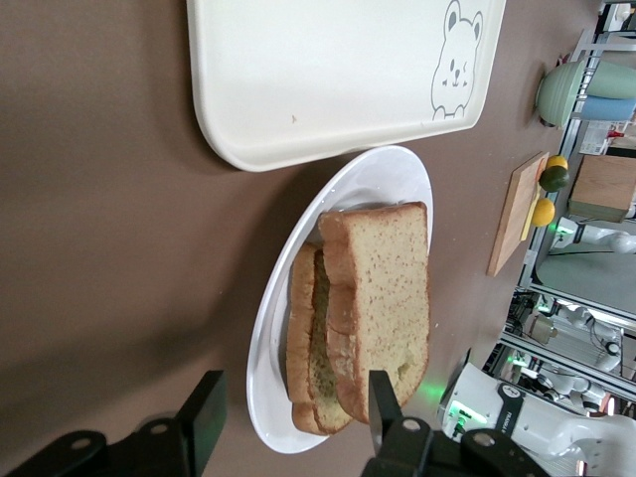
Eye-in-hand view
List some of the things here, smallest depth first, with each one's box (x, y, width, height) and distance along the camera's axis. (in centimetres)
- white bear tray: [188, 0, 317, 171], 19.1 cm
- bread slice: [319, 203, 110, 219], 23.3 cm
- bread slice: [286, 243, 67, 192], 24.4 cm
- white oval plate: [246, 146, 187, 308], 26.5 cm
- light green bowl: [536, 62, 48, 65], 69.7 cm
- wooden cutting board: [487, 152, 62, 124], 81.7 cm
- green avocado: [539, 166, 30, 26], 93.6 cm
- blue cup: [580, 95, 56, 26], 94.6 cm
- yellow lemon: [546, 155, 22, 14], 98.1 cm
- yellow lemon: [532, 198, 24, 29], 102.9 cm

